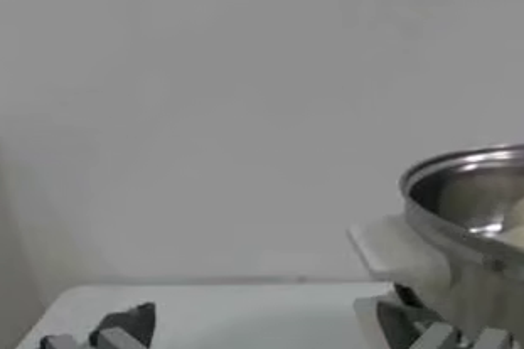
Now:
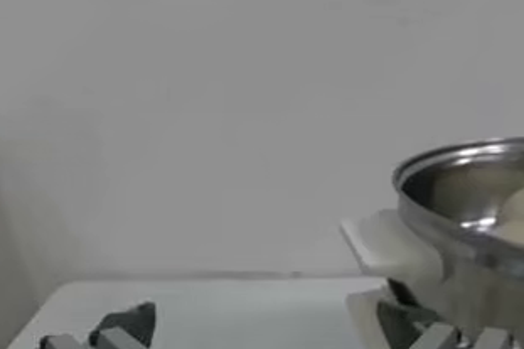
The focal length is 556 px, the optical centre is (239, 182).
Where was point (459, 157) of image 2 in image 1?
[465, 163]
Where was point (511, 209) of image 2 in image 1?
[518, 215]
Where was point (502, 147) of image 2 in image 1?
[509, 153]
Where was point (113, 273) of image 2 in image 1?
[119, 277]
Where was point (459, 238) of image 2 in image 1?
[465, 243]
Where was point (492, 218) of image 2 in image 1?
[499, 224]
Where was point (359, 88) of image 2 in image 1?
[365, 94]
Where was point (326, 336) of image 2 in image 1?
[331, 341]
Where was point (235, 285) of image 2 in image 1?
[240, 290]
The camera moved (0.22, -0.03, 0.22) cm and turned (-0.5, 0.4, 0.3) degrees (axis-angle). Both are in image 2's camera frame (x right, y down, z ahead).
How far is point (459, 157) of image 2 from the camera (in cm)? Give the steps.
Match in image 1: (465, 163)
Lens distortion: small
Without the rotation = (465, 163) rotated by (0.5, -0.4, -0.3) degrees = (460, 157)
Disparity in x = 460 − 459 = 1 px, too small to triangulate
Depth by eye ≈ 46.2 cm
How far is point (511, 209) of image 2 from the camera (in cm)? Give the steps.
Match in image 1: (518, 215)
Lens distortion: small
Without the rotation = (518, 215) rotated by (0.5, -0.4, -0.3) degrees = (513, 209)
Disparity in x = 513 − 511 = 2 px, too small to triangulate
Depth by eye ≈ 43.9 cm
